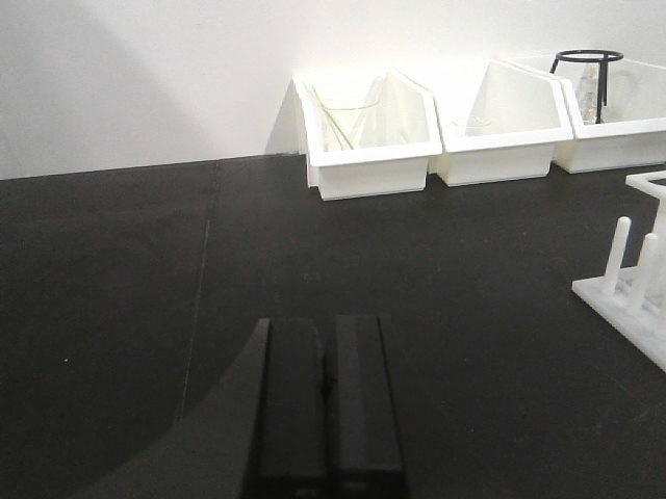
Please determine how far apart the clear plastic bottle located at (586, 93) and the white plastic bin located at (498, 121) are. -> 116 mm
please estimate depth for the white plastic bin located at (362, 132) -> 785 mm
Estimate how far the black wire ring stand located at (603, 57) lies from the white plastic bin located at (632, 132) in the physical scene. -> 148 mm
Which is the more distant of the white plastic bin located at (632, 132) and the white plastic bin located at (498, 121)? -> the white plastic bin located at (498, 121)
